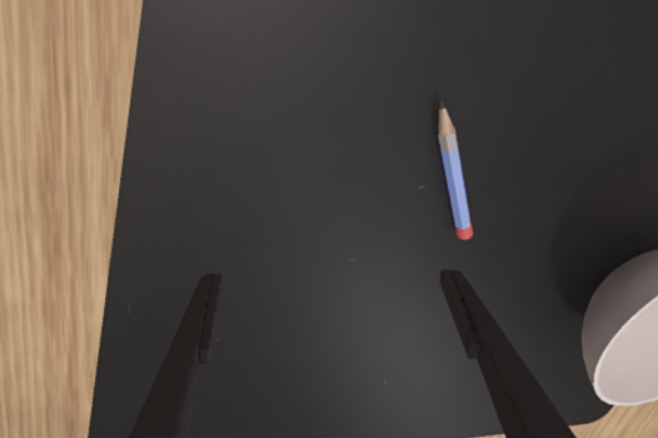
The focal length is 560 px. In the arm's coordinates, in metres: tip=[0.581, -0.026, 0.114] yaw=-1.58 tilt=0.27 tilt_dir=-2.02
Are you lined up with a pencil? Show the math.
Pencil: pixel (454, 174)
Spot straight below the gripper: (255, 104)
Gap right in the picture ≈ 0.096 m
Gap up in the picture ≈ -0.048 m
Picture right, in the arm's axes = (cos(yaw), sin(yaw)) = (cos(-1.58), sin(-1.58)) = (-0.009, -1.000)
Picture up, in the arm's axes = (-sin(yaw), cos(yaw)) = (1.000, -0.009)
Move = gap right · picture right + gap up · picture up = 0.096 · (-0.009, -1.000) + (-0.048) · (1.000, -0.009) = (-0.049, -0.096) m
Goal = tip + move = (0.581, -0.026) + (-0.049, -0.096) = (0.532, -0.122) m
Length of the move = √((-0.049)² + (-0.096)²) = 0.108 m
Lined up (within 0.02 m)? 0.108 ≥ 0.02, so no
